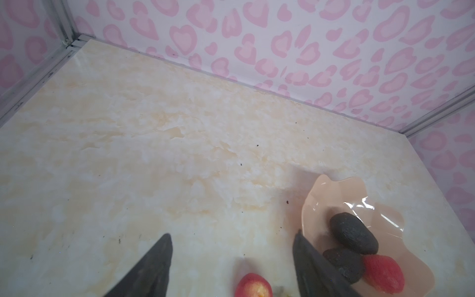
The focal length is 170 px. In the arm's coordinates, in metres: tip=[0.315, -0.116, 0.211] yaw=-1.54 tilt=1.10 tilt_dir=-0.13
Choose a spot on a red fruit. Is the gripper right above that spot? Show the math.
Red fruit: pixel (253, 286)
Spot straight below the gripper: (190, 262)
Gap right in the image ≈ 0.082 m
Gap up in the image ≈ -0.027 m
Image right, in the arm's axes = (cos(yaw), sin(yaw)) = (cos(-1.54), sin(-1.54)) = (0.031, -1.000)
Image up, in the arm's axes = (-sin(yaw), cos(yaw)) = (1.000, 0.031)
Move = gap right × image right + gap up × image up = 0.082 × (0.031, -1.000) + (-0.027) × (1.000, 0.031) = (-0.024, -0.083) m
New position = tip + move = (0.315, -0.116) + (-0.024, -0.083) = (0.291, -0.199) m
Length of the move = √((-0.024)² + (-0.083)²) = 0.086 m
Lined up (within 0.02 m)? 0.086 ≥ 0.02, so no
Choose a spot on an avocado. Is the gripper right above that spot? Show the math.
Avocado: pixel (348, 229)
Spot straight below the gripper: (190, 262)
Gap right in the image ≈ 0.272 m
Gap up in the image ≈ 0.045 m
Image right, in the arm's axes = (cos(yaw), sin(yaw)) = (cos(-1.54), sin(-1.54)) = (0.031, -1.000)
Image up, in the arm's axes = (-sin(yaw), cos(yaw)) = (1.000, 0.031)
Move = gap right × image right + gap up × image up = 0.272 × (0.031, -1.000) + 0.045 × (1.000, 0.031) = (0.053, -0.271) m
New position = tip + move = (0.315, -0.116) + (0.053, -0.271) = (0.368, -0.387) m
Length of the move = √(0.053² + (-0.271)²) = 0.276 m
Lined up (within 0.02 m)? 0.276 ≥ 0.02, so no
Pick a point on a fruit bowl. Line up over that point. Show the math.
Fruit bowl: pixel (334, 197)
Spot straight below the gripper: (190, 262)
Gap right in the image ≈ 0.285 m
Gap up in the image ≈ 0.108 m
Image right, in the arm's axes = (cos(yaw), sin(yaw)) = (cos(-1.54), sin(-1.54)) = (0.031, -1.000)
Image up, in the arm's axes = (-sin(yaw), cos(yaw)) = (1.000, 0.031)
Move = gap right × image right + gap up × image up = 0.285 × (0.031, -1.000) + 0.108 × (1.000, 0.031) = (0.117, -0.282) m
New position = tip + move = (0.315, -0.116) + (0.117, -0.282) = (0.432, -0.398) m
Length of the move = √(0.117² + (-0.282)²) = 0.305 m
Lined up before the move (within 0.02 m)? 0.305 ≥ 0.02, so no
